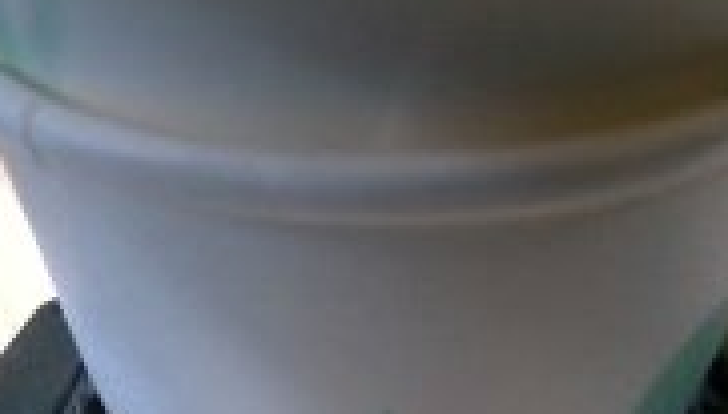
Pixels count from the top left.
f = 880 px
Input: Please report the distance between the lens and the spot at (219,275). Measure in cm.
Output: ~5.0 cm
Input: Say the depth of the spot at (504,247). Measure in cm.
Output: ~4.8 cm
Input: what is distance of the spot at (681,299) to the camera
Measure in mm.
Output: ~58 mm
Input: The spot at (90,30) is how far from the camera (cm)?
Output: ~4.4 cm
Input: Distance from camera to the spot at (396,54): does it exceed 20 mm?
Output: Yes
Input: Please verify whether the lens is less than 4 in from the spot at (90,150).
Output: Yes
